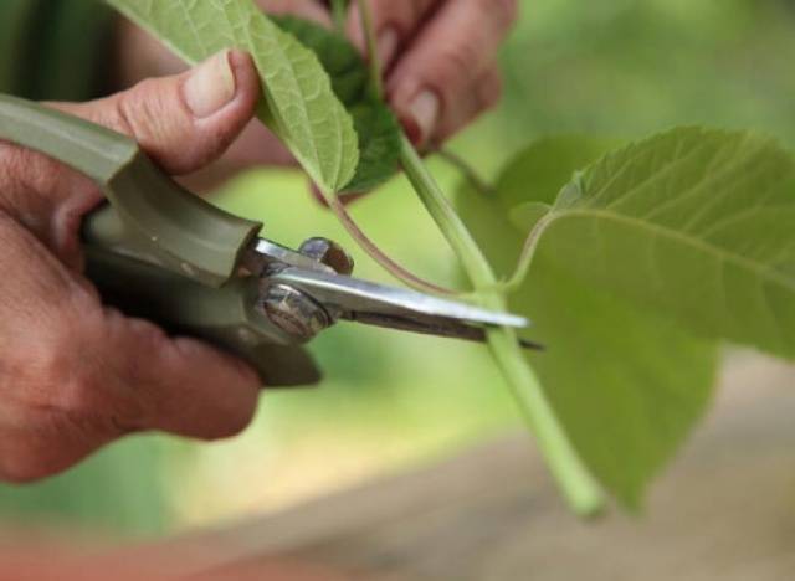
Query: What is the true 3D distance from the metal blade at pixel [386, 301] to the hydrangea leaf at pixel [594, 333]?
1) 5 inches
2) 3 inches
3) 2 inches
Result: 1
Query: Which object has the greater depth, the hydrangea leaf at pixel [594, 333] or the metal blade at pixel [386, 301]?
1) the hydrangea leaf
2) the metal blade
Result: 1
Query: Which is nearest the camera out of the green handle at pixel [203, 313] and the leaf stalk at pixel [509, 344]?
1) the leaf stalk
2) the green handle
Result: 1
